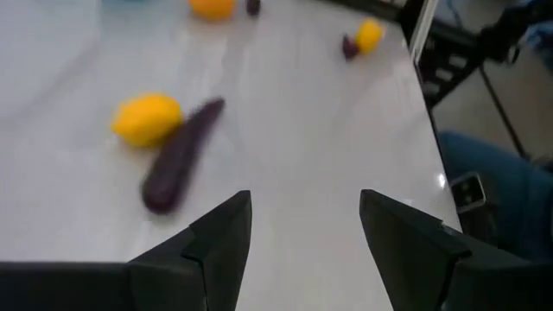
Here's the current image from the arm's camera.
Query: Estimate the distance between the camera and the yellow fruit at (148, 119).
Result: Looks like 27.0 centimetres.
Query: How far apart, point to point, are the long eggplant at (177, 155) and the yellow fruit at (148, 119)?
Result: approx 4.8 centimetres
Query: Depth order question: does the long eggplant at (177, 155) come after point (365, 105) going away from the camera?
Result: no
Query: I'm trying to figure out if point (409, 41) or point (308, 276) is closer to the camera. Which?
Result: Point (308, 276), by the look of it.
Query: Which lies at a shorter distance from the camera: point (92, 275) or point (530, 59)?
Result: Point (92, 275), by the look of it.
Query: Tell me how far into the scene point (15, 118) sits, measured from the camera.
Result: 27.3 centimetres.
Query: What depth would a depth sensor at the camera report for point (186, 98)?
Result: Roughly 34.6 centimetres from the viewpoint.
